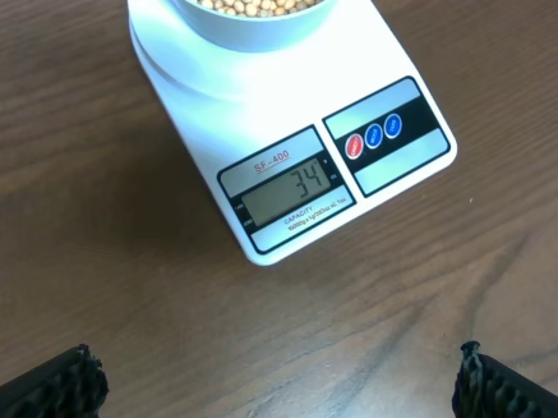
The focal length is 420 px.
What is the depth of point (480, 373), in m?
0.10
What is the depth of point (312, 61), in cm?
25.2
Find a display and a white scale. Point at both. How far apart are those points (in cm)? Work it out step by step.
Display: at (303, 183), depth ≈ 24.9 cm
White scale: at (309, 122), depth ≈ 25.2 cm
Difference in the image plane ≈ 3.8 cm
Depth difference = 25.2 - 24.9 = 0.3 cm
Total distance = sqrt(difference in the image plane^2 + depth difference^2) = sqrt(3.8^2 + 0.3^2) = 3.8 cm
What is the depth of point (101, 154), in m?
0.26
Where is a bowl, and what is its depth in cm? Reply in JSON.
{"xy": [247, 33], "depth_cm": 20.7}
